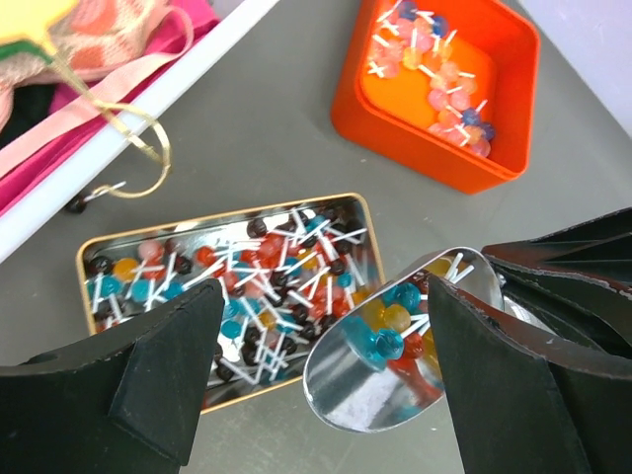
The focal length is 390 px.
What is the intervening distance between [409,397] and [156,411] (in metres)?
0.129

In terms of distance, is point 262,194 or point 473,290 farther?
point 262,194

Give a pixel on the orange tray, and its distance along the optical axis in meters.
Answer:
[425,148], 0.340 meters

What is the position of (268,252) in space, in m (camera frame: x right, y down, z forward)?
(-0.039, 0.011, 0.286)

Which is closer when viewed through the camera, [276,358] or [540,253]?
[540,253]

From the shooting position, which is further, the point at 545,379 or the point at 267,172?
the point at 267,172

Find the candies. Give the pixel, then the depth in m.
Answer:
(266, 280), 0.281 m

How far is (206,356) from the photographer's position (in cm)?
12.8

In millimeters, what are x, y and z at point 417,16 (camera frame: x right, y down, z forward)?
(103, -237, 409)

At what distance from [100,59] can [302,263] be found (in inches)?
7.25

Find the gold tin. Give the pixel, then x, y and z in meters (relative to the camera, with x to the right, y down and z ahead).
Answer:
(200,222), at (-0.082, -0.010, 0.262)

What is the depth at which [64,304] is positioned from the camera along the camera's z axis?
0.836 ft

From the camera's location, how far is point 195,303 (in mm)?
118

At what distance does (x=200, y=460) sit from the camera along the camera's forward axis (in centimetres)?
26.9

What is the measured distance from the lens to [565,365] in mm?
66

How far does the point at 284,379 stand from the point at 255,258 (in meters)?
0.089

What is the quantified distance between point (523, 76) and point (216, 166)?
0.332m

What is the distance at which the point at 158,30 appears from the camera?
0.237 meters

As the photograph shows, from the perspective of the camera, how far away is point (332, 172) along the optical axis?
34.9 cm

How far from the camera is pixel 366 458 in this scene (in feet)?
1.026
